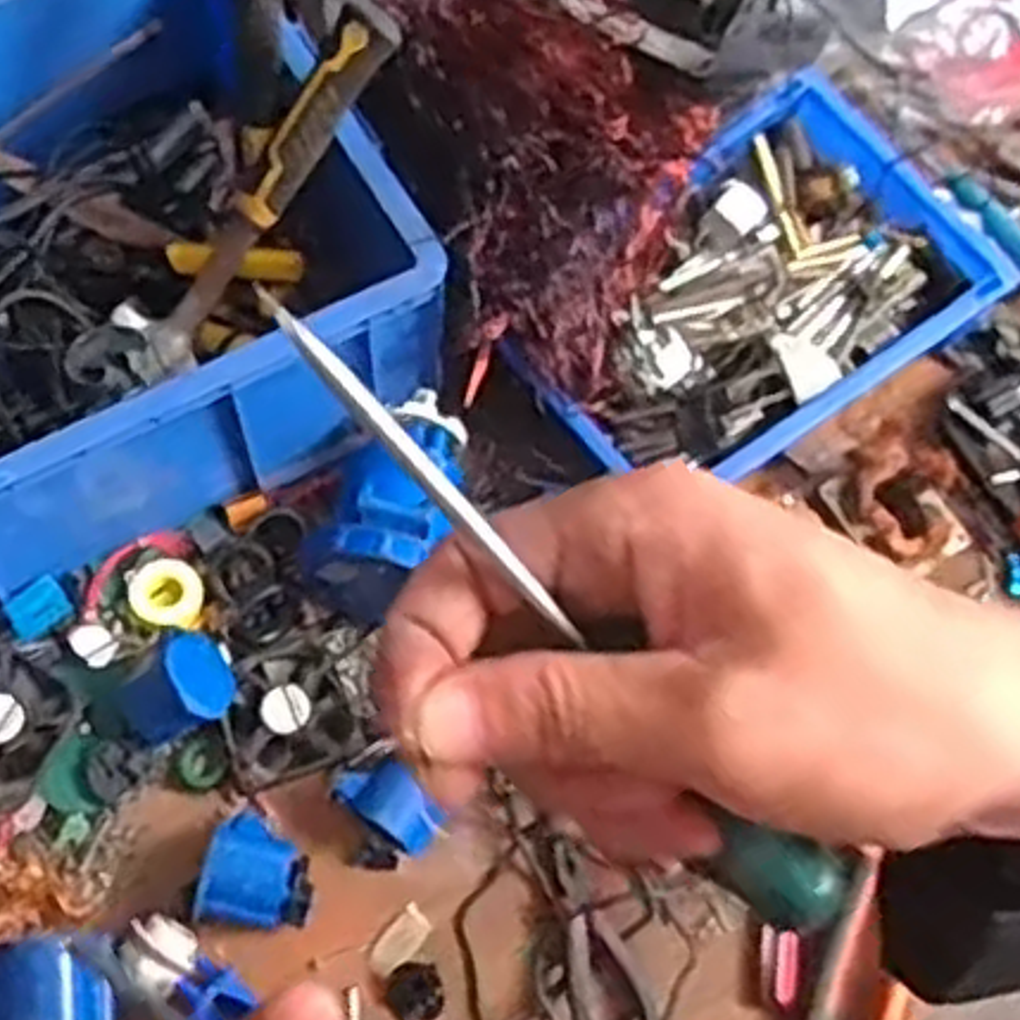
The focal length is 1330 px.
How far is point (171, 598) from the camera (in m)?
0.869
